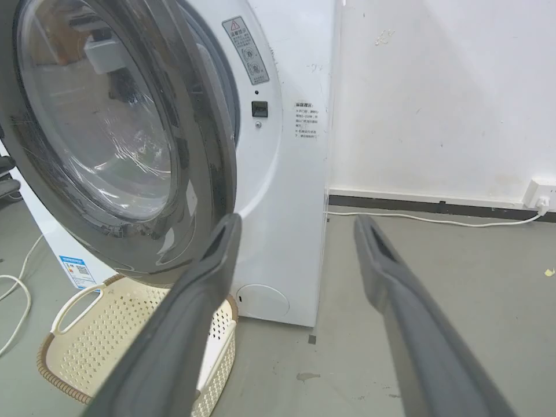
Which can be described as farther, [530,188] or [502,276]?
[530,188]

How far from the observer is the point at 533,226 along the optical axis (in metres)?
0.898

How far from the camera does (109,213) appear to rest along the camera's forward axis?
479 millimetres

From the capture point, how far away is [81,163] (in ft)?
1.667

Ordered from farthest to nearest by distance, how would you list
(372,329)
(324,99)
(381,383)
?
(372,329) → (381,383) → (324,99)

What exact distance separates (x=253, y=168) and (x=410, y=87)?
2.012 feet

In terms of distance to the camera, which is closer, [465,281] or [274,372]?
[274,372]

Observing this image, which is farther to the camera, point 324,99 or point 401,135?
point 401,135

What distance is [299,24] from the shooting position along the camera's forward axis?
12.51 inches

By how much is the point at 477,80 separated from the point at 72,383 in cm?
114.8

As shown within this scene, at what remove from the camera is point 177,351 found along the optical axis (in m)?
0.064

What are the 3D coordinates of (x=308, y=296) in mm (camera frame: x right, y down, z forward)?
(60, 174, 559)

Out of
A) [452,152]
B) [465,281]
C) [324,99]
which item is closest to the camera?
[324,99]

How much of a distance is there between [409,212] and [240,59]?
2.734ft

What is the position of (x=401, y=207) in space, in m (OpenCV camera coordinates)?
(0.440, -0.003, 0.991)

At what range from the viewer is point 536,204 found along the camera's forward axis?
34.15 inches

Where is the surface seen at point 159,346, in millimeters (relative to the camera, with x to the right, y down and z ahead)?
(-26, 30, 63)

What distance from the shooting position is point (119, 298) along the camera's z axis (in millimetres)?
602

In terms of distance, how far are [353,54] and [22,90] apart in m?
0.747

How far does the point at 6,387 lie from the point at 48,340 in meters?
0.234

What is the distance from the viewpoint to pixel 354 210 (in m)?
1.018

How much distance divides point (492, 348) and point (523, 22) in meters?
0.796

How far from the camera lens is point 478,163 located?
0.864 m
